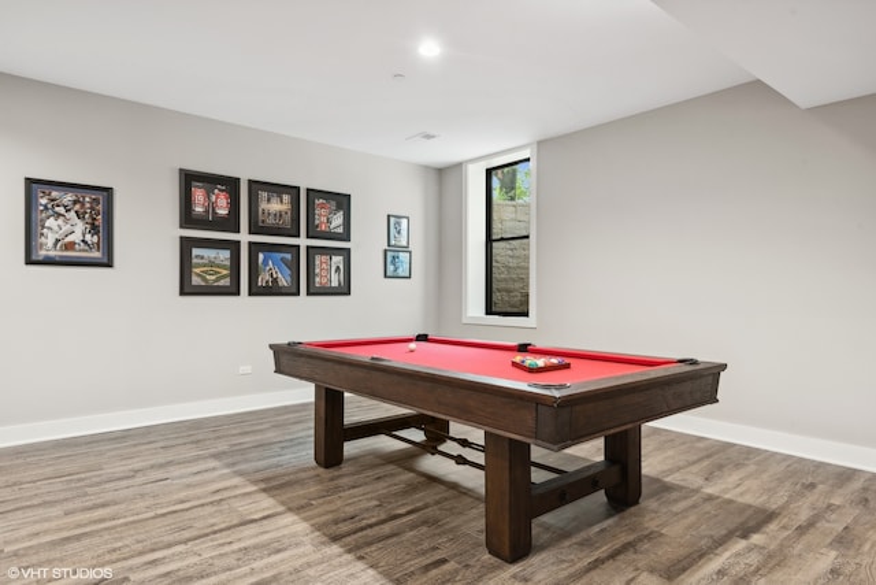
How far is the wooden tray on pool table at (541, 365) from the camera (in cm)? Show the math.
Edges: (511, 363), (570, 366)
Real size ~ 27.9 cm
Apparent size = sqrt((570 - 511)**2 + (366 - 363)**2) = 59 px
Focal length ~ 520 px
Distance = focal length * real size / apparent size = 520 * 27.9 / 59 = 245.9 cm
